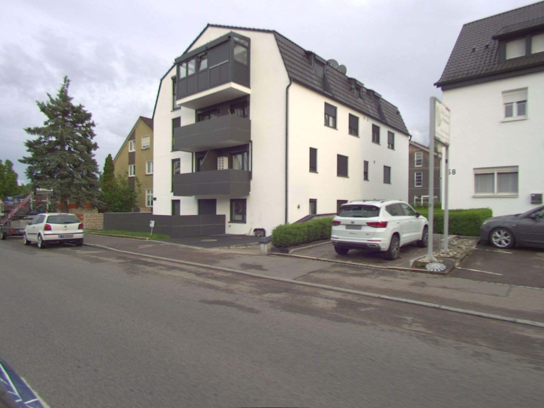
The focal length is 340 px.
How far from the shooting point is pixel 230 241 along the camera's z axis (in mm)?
16150

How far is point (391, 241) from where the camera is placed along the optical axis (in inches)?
352

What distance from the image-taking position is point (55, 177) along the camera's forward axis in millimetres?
28792

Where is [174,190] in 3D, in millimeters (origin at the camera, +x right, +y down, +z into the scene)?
(-6837, -891, 23960)

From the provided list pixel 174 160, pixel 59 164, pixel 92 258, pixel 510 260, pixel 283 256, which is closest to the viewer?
pixel 510 260

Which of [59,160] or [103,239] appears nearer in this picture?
[103,239]

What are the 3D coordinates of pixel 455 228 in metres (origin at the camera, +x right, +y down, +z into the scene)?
(6.37, 0.84, 11.75)

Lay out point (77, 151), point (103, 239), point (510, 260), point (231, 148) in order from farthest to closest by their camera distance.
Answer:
point (77, 151), point (231, 148), point (103, 239), point (510, 260)

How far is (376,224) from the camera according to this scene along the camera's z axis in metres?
8.92

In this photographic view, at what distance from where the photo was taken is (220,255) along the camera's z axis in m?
11.2

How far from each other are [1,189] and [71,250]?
4971 centimetres

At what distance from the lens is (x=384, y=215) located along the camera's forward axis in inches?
355

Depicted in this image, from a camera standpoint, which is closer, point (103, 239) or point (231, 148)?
point (103, 239)

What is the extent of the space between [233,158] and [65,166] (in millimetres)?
15767

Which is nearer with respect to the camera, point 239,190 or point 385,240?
point 385,240

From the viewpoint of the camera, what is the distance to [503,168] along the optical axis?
598 inches

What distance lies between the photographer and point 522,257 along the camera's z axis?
8474 mm

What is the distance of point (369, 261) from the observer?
29.9 ft

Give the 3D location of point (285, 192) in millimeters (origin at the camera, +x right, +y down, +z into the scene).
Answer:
(712, -578, 17282)

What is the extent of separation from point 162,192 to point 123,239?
735 centimetres

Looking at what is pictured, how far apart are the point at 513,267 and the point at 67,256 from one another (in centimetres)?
1323

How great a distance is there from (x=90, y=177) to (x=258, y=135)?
19384 mm

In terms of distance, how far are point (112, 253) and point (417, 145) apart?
45789mm
